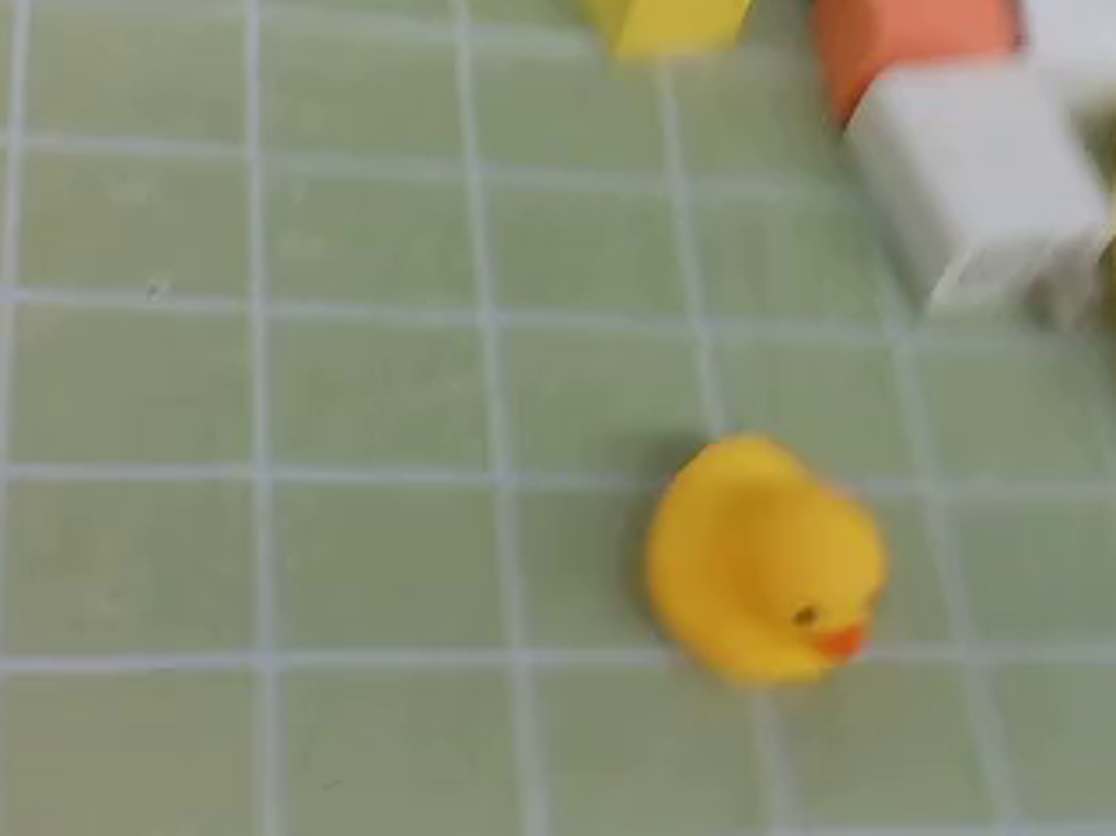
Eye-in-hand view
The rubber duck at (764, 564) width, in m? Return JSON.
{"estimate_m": 0.05}
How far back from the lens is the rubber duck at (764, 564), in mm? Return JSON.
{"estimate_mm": 424}
